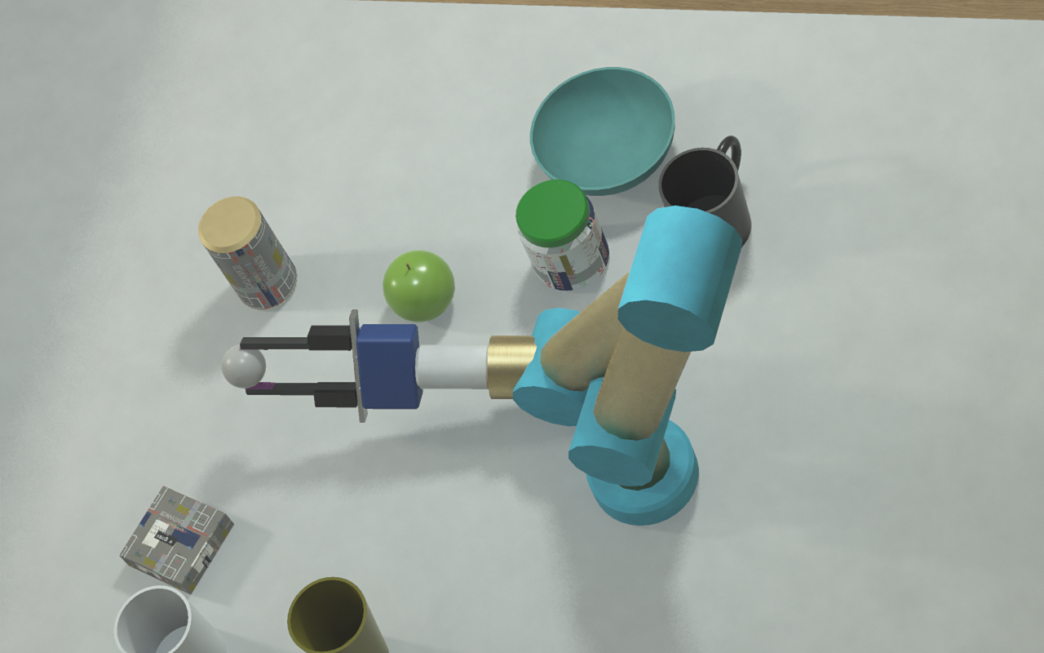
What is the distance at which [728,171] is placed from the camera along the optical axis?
2161 millimetres

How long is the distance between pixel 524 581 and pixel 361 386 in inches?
9.62

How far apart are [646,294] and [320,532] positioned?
59.4 centimetres

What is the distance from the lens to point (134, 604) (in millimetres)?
2051

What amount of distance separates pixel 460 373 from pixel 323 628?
27.1 cm

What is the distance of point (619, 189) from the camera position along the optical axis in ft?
7.22

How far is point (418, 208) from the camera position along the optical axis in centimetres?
230.2

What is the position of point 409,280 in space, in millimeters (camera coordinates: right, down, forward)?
(-111, -46, 2180)

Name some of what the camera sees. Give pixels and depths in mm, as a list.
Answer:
- bowl (603,130): 2290 mm
- box (177,539): 2141 mm

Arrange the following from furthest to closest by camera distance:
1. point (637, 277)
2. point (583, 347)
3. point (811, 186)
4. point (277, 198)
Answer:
point (277, 198) → point (811, 186) → point (583, 347) → point (637, 277)

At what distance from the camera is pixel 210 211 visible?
2.21 metres

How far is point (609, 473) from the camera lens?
198.9cm

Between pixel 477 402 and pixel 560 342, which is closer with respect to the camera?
pixel 560 342

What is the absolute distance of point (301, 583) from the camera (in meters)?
2.12

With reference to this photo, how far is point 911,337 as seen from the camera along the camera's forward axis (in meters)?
2.09

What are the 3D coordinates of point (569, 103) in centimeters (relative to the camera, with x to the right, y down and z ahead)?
(4.9, -23.1, 228.6)

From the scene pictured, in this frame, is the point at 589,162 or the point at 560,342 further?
the point at 589,162

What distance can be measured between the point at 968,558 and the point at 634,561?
0.30m
